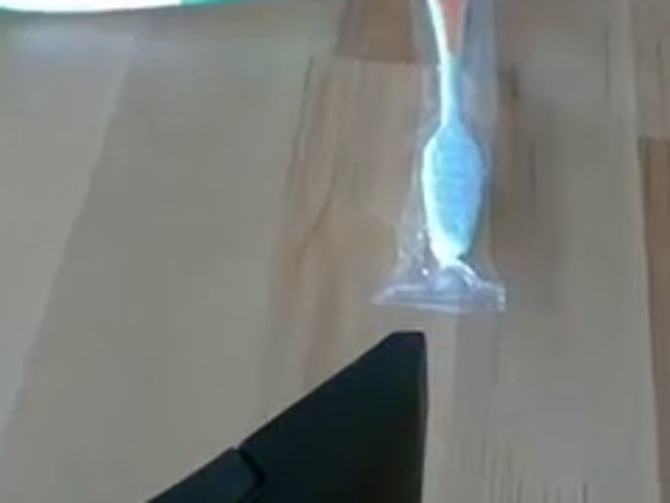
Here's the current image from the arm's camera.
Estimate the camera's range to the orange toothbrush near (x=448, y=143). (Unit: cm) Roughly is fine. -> Roughly 21 centimetres
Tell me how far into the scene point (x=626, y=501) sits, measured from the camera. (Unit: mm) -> Roughly 181 millimetres
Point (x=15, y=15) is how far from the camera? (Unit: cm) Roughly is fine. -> Roughly 26 centimetres
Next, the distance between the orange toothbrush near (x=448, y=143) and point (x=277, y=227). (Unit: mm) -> Roughly 45 millimetres
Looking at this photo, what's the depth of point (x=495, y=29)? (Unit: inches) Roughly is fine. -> Roughly 10 inches
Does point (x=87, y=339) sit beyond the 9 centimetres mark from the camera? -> Yep
